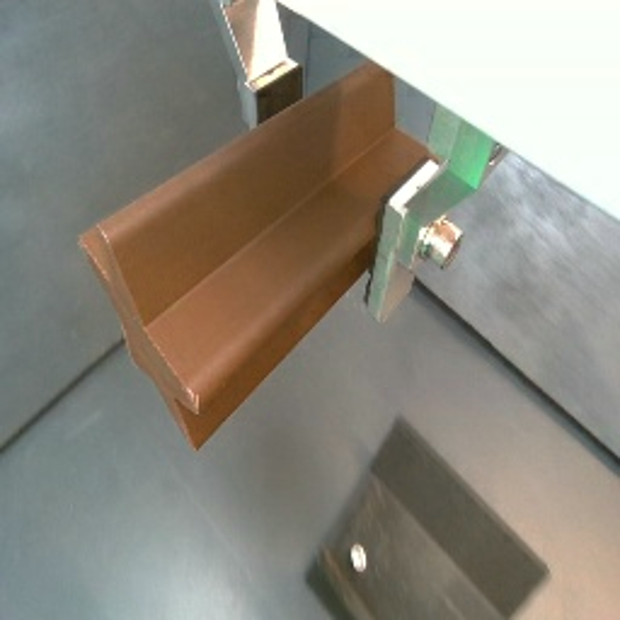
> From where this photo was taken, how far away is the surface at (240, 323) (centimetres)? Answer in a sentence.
The surface at (240, 323) is at a depth of 9.8 centimetres.
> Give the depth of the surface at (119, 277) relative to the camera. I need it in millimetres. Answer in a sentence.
From the viewpoint of this photo, the surface at (119, 277) is 91 millimetres away.
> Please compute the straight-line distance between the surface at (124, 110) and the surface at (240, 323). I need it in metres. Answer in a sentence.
The direct distance between the surface at (124, 110) and the surface at (240, 323) works out to 0.280 metres.
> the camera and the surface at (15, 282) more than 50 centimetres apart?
no
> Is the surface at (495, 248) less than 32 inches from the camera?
yes
